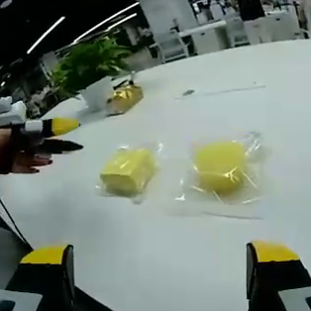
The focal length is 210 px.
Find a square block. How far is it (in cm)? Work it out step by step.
Pixel: (127, 169)
Edge pixels: (101, 172), (155, 172)
Apparent size = 155 - 101 = 54 px
Actual size ≈ 10.1 cm
Depth = focal length × actual size / apparent size = 210 × 10.1 / 54 = 39.3 cm
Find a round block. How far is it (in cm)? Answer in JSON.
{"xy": [220, 165], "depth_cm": 28.1}
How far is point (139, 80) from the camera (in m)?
1.146
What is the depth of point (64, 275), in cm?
7.6
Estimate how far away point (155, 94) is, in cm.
79.1
